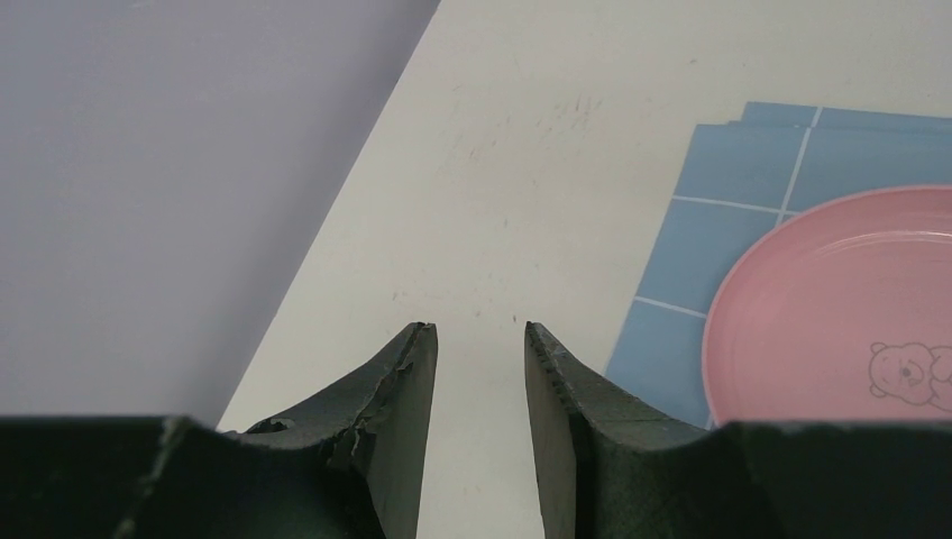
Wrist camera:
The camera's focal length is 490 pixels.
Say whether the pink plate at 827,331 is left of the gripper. no
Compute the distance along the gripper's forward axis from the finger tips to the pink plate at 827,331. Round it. 0.07 m
